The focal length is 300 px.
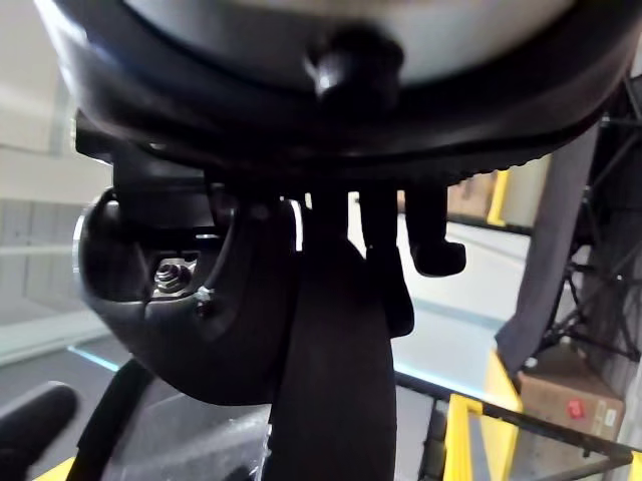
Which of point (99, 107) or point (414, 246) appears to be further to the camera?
point (414, 246)

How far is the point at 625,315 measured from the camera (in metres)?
1.215

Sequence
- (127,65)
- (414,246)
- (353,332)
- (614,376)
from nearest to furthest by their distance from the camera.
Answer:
(127,65), (353,332), (414,246), (614,376)

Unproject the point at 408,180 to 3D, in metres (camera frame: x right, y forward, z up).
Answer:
(0.019, 0.070, 0.015)

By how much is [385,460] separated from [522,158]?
0.071 metres

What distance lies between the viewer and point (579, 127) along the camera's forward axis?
6.1cm

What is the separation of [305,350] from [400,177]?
0.144 feet

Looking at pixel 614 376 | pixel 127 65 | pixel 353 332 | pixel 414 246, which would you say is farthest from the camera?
pixel 614 376

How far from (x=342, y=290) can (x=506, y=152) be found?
0.046 meters

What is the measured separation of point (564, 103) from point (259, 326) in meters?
0.071

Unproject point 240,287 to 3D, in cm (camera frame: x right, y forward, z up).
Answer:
(-1.7, 6.1, -0.8)

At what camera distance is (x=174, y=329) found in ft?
0.196

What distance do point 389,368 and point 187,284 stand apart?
0.050 meters

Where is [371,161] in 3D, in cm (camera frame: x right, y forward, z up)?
(0.9, 6.3, 1.7)

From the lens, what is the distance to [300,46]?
4.6 cm

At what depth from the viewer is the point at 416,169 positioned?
0.066m

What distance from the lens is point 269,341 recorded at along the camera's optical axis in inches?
2.56

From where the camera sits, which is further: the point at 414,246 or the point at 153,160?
the point at 414,246

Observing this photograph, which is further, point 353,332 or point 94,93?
point 353,332

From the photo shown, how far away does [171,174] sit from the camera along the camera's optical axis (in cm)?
6.0

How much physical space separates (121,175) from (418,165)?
61 millimetres

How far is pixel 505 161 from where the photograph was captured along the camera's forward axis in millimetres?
64

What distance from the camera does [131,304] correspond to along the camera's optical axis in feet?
0.200
